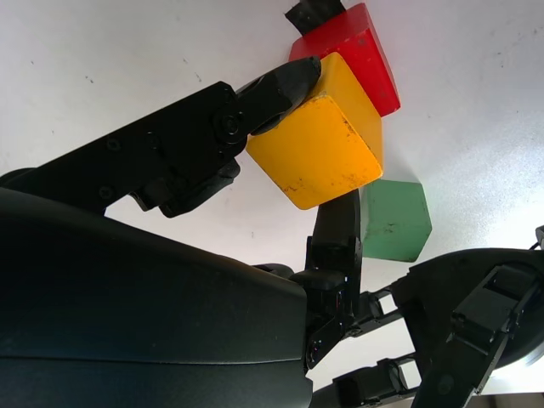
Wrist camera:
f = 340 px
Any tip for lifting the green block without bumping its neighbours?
Clear the neighbouring blocks first, then lift straight up.
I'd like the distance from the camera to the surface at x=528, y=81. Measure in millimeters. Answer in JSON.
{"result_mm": 210}
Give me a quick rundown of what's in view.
A black robotic gripper is over a white, lightly marked surface with a yellow-orange block between its fingers. A red block and a green block are close by. More black mechanical parts show at the lower right.
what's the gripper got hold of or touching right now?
The yellow-orange block
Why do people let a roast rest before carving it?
Resting helps the meat hold on to its juices, so less runs out when it's cut.
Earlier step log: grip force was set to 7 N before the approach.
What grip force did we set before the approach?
7 N
